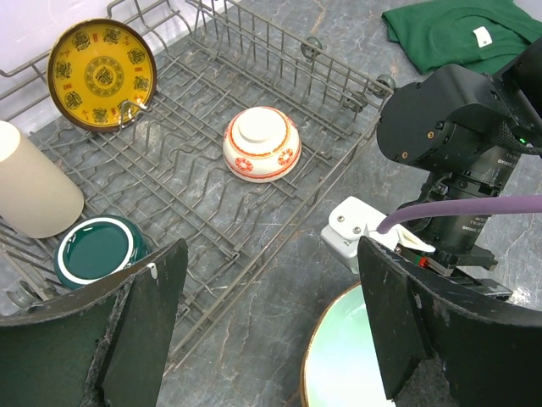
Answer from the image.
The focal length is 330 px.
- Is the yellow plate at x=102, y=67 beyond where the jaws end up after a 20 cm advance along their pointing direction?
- Yes
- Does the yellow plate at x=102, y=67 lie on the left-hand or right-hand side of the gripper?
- Left
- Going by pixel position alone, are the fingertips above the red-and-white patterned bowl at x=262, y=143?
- No
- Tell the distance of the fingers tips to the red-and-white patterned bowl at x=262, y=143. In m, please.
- 0.295 m
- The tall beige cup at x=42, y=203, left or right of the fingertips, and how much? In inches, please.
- Left 10.3 in
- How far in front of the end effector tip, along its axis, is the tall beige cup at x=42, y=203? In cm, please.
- 15.7 cm
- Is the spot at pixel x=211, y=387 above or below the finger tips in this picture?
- Below
